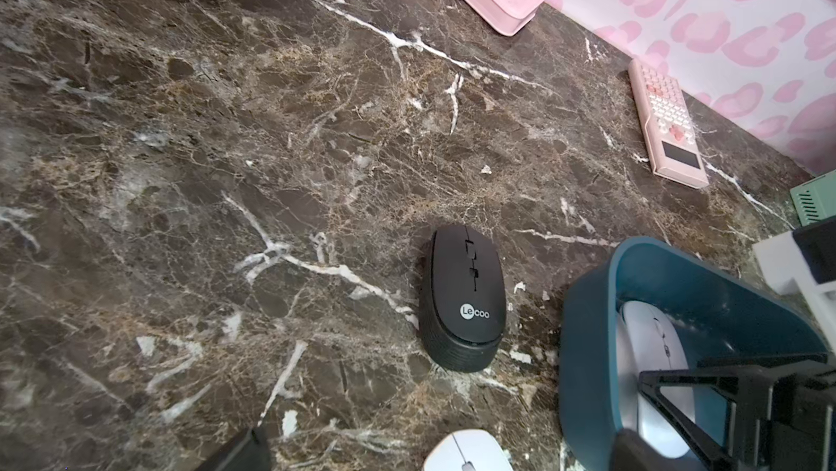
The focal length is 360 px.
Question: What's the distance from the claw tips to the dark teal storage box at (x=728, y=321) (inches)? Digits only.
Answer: 13.5

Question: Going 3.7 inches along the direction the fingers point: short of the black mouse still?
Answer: yes

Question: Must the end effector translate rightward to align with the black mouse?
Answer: yes

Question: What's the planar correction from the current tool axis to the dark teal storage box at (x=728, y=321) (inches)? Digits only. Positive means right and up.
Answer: (10.3, -4.4)

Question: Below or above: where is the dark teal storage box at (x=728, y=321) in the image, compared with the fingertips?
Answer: above

